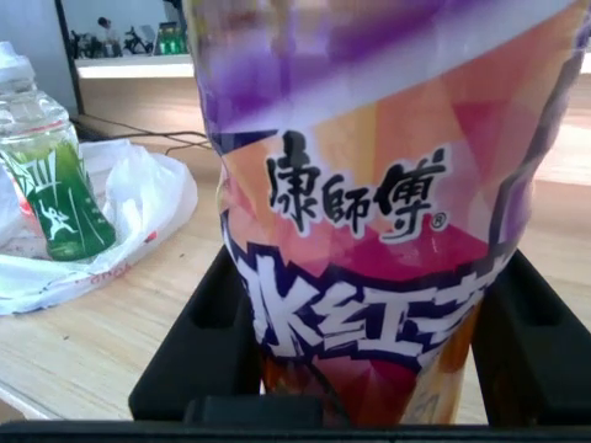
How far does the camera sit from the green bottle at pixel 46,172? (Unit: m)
0.415

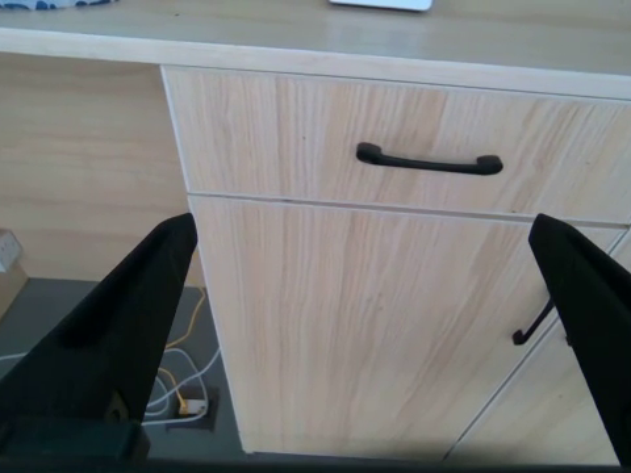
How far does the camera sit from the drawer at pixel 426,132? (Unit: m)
0.362

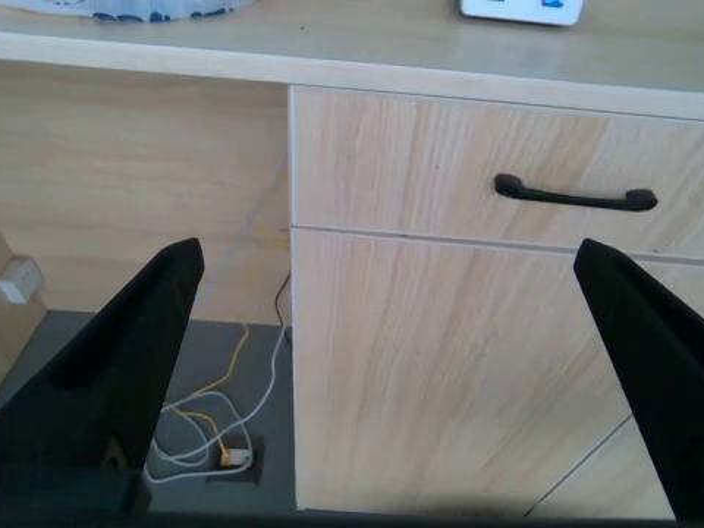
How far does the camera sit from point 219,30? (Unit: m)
0.345

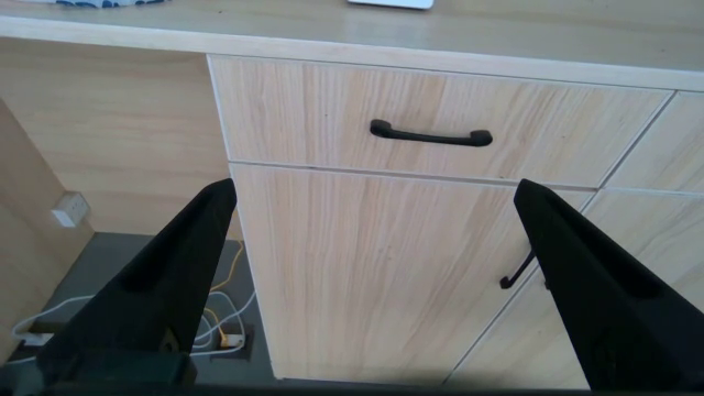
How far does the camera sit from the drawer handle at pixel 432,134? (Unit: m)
0.383

